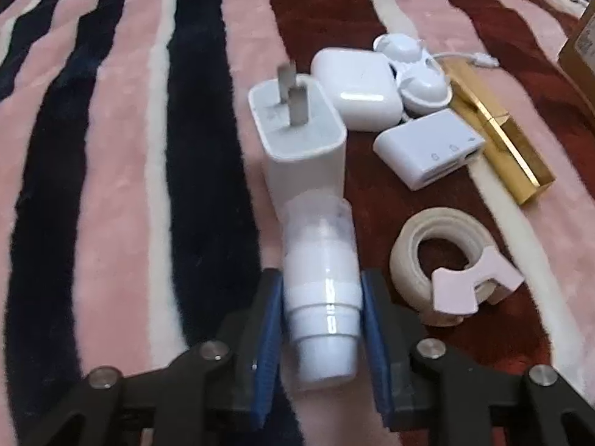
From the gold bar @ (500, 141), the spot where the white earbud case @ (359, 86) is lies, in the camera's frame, 2.9 inches to the left, 1.0 inches up and 0.0 inches back.
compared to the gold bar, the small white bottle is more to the left in this shot.
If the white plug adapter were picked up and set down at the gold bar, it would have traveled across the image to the right.
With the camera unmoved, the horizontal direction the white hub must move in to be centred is left.
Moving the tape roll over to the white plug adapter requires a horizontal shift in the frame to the left.
